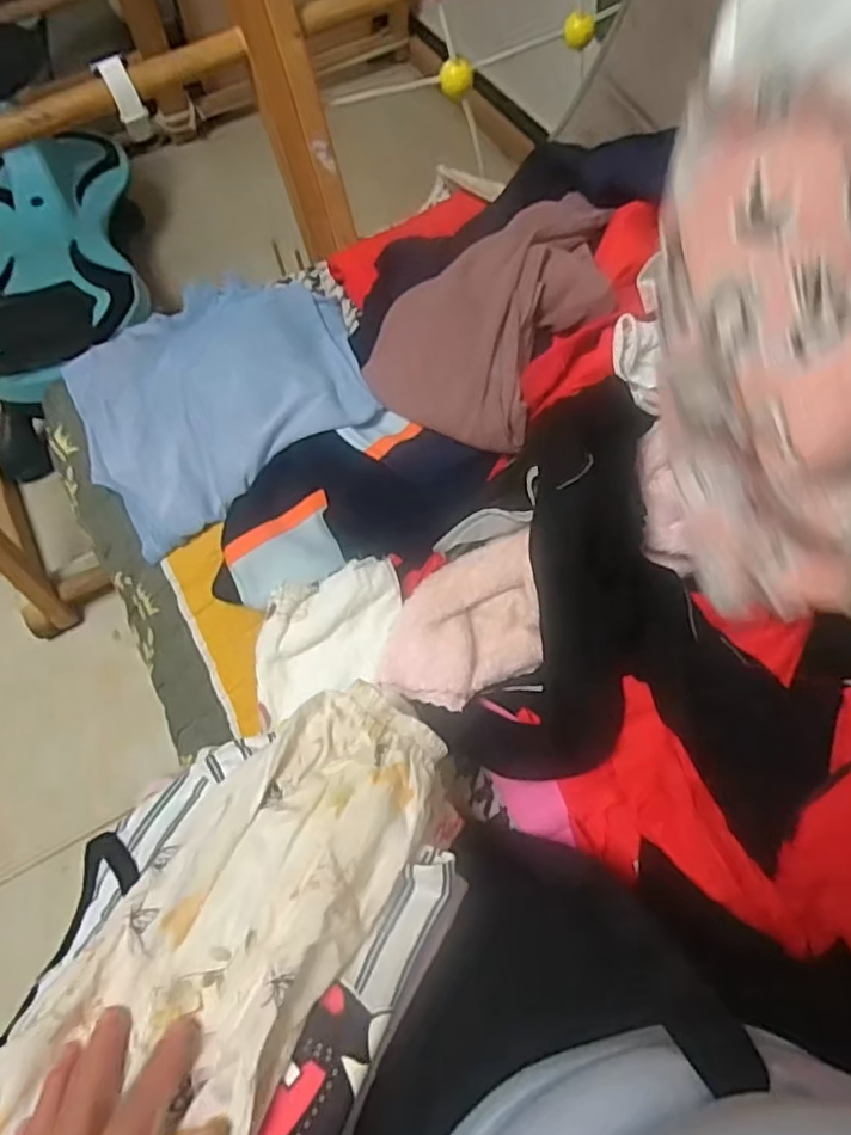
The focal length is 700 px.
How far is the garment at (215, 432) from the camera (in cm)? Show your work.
Edge pixels: (91, 477), (342, 313)
Real size ≈ 29.0 cm
Size in the image = √((342 - 91)² + (477 - 313)²) = 300 px
Depth = focal length · real size / size in the image = 700 · 29.0 / 300 = 67.7 cm
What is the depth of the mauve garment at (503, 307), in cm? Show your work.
Edge pixels: (575, 194), (422, 427)
Real size ≈ 24.3 cm
Size in the image = √((575 - 422)² + (427 - 194)²) = 279 px
Depth = focal length · real size / size in the image = 700 · 24.3 / 279 = 61.0 cm
